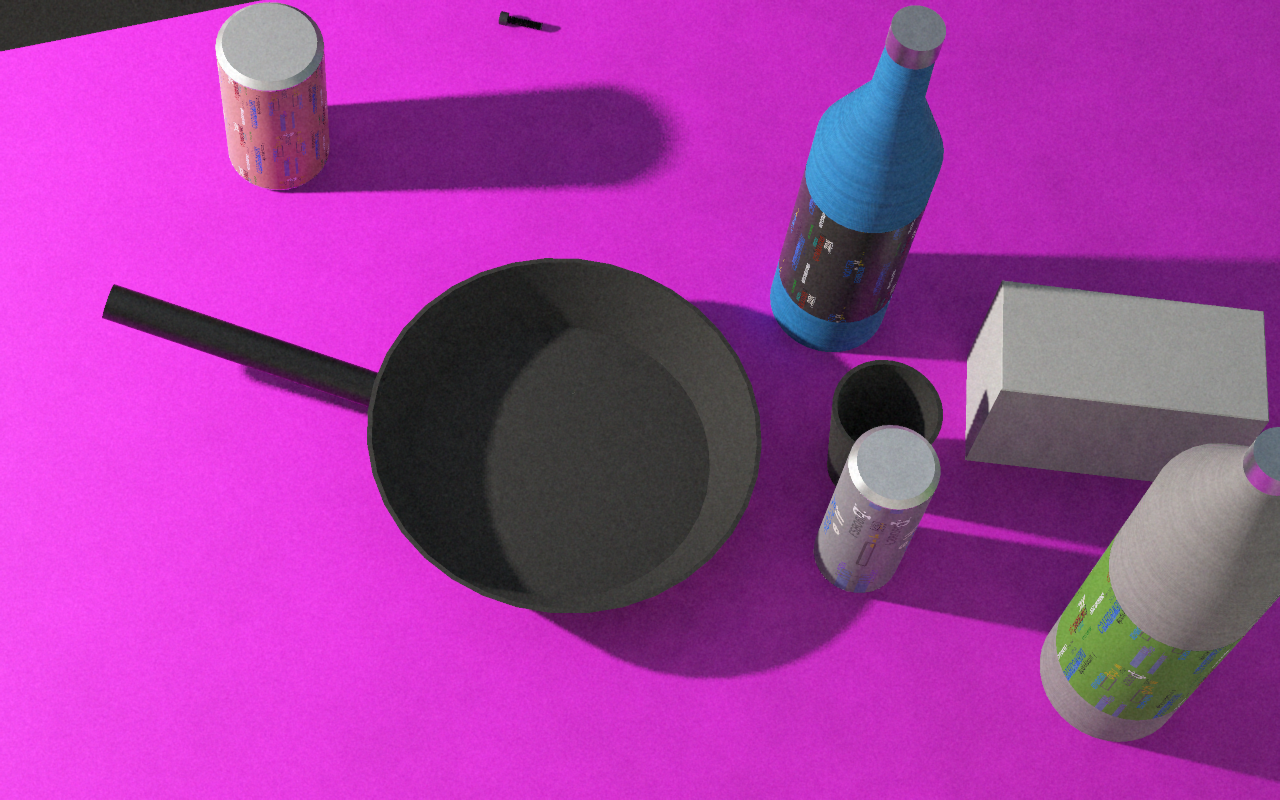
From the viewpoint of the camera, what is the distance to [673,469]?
1.434m

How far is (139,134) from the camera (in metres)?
1.513

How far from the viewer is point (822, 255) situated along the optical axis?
4.562 feet

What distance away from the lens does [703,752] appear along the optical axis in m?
1.357

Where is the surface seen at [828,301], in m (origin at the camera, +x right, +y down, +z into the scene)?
(0.117, -0.061, 1.430)

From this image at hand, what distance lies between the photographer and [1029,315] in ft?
4.581

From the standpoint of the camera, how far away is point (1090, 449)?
1.432 metres

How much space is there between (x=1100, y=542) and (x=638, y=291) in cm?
33.0

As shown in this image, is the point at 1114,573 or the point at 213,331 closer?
the point at 1114,573

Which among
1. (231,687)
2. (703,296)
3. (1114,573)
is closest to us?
(1114,573)

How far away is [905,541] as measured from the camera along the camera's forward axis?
1.351 meters

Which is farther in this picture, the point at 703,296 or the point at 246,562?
the point at 703,296

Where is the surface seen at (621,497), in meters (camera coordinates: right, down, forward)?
(-0.011, 0.060, 1.422)

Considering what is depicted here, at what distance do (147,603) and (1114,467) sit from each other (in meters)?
0.604

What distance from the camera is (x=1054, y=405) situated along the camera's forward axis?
1.384 meters

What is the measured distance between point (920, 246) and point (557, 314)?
0.252 meters

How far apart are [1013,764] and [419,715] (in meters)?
0.354
